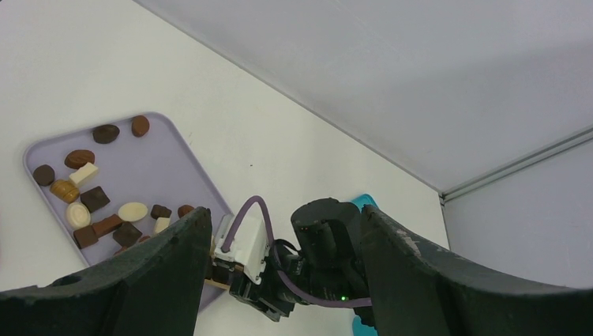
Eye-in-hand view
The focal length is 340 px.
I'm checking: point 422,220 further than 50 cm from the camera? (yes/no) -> yes
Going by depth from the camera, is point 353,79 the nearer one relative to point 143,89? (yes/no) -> no
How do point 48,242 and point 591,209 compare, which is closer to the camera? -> point 48,242
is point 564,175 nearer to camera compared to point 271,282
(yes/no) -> no
